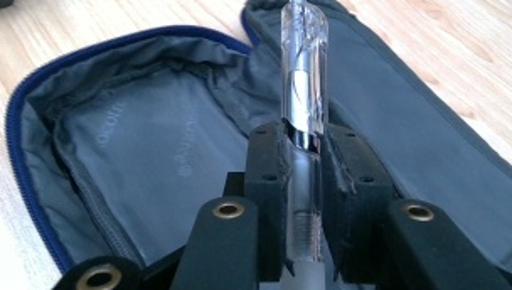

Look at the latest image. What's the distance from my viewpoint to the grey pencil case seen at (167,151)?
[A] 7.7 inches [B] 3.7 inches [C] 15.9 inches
[A] 7.7 inches

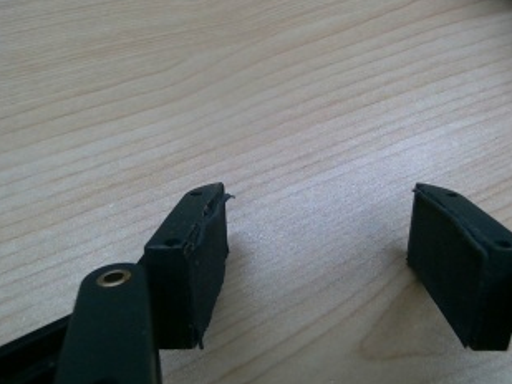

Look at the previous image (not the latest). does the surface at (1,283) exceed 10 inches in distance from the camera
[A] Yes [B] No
[B] No

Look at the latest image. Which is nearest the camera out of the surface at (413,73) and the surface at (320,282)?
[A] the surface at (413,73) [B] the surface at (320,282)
[B] the surface at (320,282)

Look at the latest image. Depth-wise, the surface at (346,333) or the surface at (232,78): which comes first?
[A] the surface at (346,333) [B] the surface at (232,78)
[A] the surface at (346,333)

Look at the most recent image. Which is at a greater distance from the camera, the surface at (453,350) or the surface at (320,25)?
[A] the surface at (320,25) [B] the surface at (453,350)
[A] the surface at (320,25)

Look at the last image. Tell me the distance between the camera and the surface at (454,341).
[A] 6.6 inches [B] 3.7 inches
[B] 3.7 inches

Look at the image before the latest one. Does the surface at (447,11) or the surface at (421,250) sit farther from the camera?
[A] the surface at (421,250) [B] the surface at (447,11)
[B] the surface at (447,11)

